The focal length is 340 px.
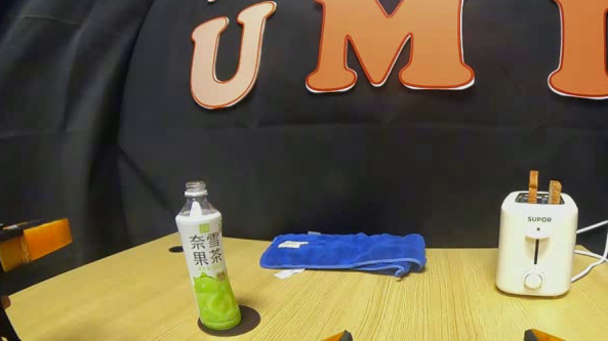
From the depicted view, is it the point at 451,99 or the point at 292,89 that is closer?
the point at 451,99

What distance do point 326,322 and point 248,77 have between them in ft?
2.222

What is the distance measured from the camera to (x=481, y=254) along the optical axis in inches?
23.61

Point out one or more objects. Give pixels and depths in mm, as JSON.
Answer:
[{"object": "white toaster", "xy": [536, 255], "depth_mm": 360}, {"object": "folded blue towel", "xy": [345, 252], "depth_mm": 644}, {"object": "wooden table", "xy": [432, 298], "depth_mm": 442}]

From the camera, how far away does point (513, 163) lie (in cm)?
57.3

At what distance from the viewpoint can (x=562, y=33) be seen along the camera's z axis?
18.43 inches

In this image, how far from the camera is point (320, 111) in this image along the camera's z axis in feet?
2.434

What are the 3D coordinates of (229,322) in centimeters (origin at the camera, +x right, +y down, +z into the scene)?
(-12.6, 23.1, 40.9)

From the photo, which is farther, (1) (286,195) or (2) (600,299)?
(1) (286,195)

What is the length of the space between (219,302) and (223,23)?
831mm

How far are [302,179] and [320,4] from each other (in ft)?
1.611

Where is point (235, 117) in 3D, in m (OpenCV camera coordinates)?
(-0.194, -0.159, 0.854)

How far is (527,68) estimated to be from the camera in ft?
1.717

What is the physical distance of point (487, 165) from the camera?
59.9 cm

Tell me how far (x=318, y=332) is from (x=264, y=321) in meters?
0.089

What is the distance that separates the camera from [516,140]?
563 millimetres

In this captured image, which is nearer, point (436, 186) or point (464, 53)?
point (464, 53)

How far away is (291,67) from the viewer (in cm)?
75.8
